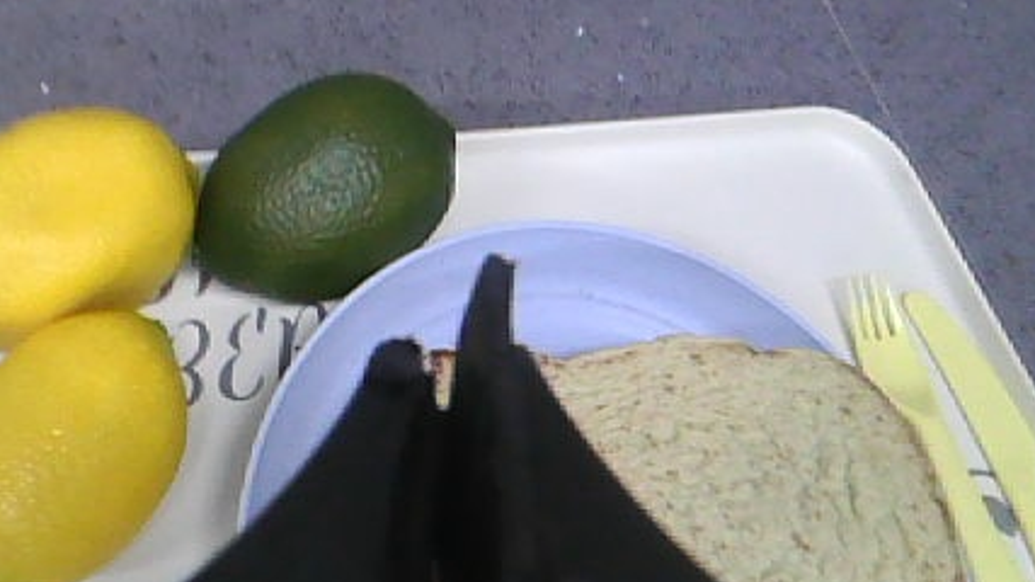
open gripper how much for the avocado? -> 60 mm
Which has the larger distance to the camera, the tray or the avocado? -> the tray
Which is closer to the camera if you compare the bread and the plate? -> the bread
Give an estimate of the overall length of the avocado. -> 88 mm
